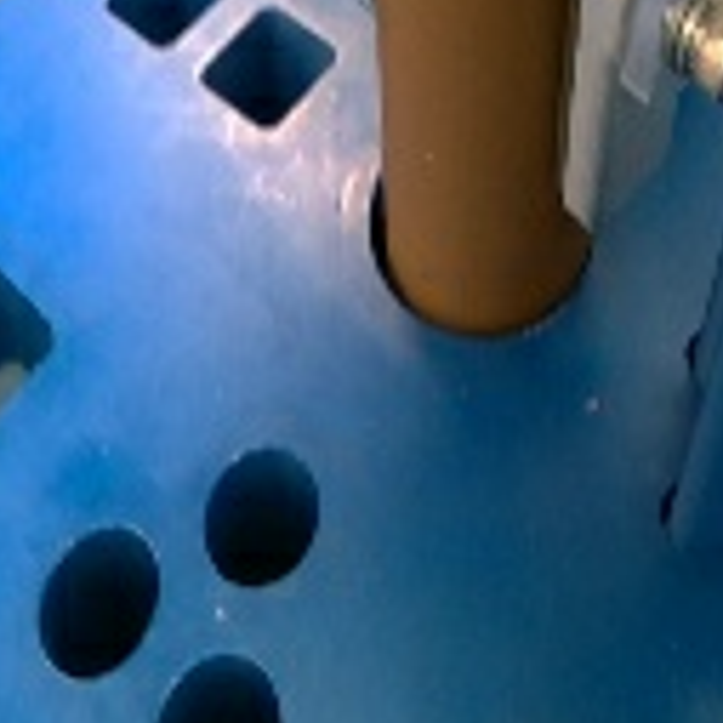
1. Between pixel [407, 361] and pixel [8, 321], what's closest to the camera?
pixel [407, 361]
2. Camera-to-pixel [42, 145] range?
7.5 inches
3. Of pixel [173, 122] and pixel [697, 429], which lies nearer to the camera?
pixel [697, 429]
